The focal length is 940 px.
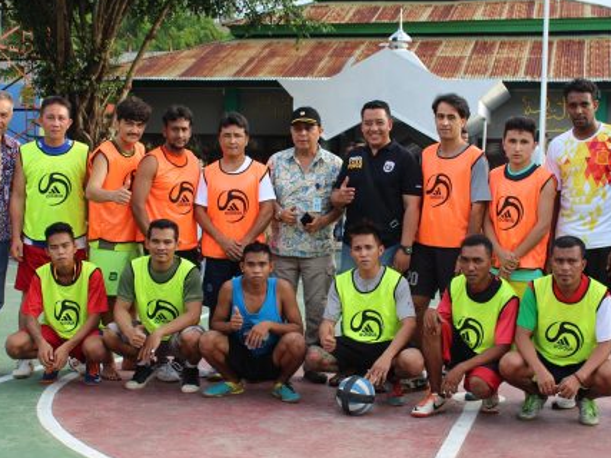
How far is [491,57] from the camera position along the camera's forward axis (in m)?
21.0

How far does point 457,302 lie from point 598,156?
128 centimetres

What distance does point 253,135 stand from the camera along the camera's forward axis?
2318 cm

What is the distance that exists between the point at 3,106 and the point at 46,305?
55.9 inches

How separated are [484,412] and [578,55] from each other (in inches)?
640

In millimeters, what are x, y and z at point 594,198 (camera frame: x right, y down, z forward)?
(1826, -194, 5899)

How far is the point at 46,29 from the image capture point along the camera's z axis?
16.4m

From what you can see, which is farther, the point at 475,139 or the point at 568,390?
the point at 475,139

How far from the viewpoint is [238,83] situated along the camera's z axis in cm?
2164

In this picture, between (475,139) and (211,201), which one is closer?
(211,201)

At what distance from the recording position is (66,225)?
642cm

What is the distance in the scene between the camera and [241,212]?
6647mm

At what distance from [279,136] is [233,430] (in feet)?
58.6

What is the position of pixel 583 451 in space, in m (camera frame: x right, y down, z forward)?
(1.51, 1.21, 5.07)

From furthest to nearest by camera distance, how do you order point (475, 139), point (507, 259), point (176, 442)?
point (475, 139) → point (507, 259) → point (176, 442)

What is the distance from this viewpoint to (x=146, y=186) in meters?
6.58

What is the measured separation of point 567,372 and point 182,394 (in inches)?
99.4

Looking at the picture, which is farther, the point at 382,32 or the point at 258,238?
the point at 382,32

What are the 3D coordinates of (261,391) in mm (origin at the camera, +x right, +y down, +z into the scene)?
(-305, 1117, 6461)

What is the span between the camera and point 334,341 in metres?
5.99

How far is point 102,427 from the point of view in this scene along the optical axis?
5.38 metres

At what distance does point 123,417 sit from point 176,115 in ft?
7.17

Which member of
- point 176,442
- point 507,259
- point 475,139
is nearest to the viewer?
point 176,442
